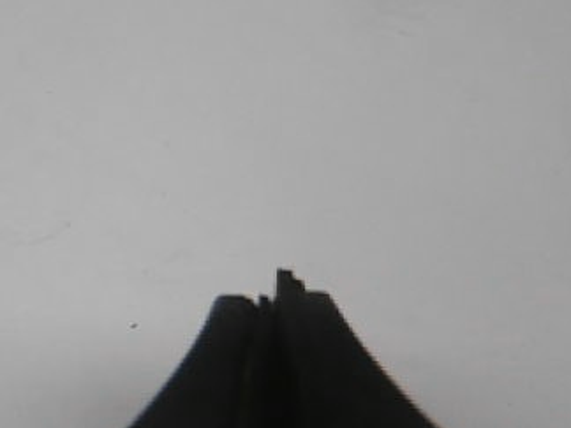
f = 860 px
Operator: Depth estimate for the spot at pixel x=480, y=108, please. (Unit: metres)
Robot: Approximately 0.363 m.
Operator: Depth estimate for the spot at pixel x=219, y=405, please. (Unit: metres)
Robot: Approximately 0.092 m.
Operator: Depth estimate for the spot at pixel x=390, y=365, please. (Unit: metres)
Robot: Approximately 0.338 m.
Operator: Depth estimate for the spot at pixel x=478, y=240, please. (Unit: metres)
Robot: Approximately 0.352 m.
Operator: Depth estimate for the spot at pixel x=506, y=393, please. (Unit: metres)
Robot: Approximately 0.341 m.
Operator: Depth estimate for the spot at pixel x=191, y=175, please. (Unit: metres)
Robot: Approximately 0.342 m.
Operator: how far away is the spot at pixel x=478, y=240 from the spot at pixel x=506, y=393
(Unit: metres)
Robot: Best guess: 0.060 m.
